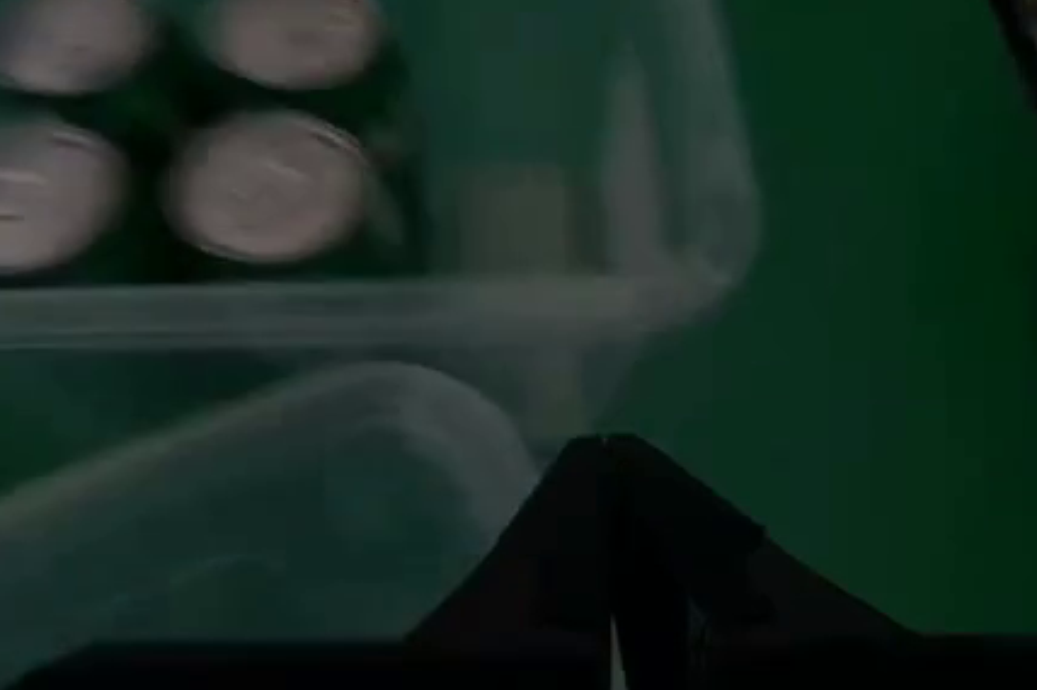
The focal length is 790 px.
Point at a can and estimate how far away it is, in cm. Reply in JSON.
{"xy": [279, 202], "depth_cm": 22.4}
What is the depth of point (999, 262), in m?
0.362
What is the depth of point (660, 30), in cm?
24.0
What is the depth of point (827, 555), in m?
0.301
